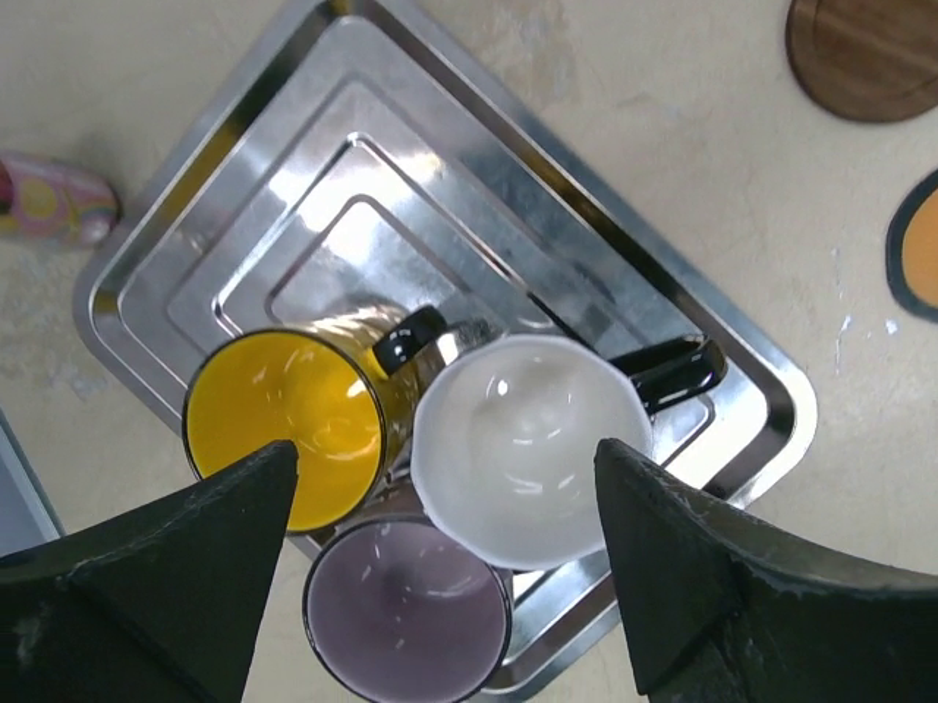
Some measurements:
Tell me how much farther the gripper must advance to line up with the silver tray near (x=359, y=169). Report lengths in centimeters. 19.7
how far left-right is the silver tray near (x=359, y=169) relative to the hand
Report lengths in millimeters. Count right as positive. -53
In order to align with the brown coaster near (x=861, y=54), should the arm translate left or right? right
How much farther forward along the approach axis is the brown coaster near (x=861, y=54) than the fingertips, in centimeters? 20.3
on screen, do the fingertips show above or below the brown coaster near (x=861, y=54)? below
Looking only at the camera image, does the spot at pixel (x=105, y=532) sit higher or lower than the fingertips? lower
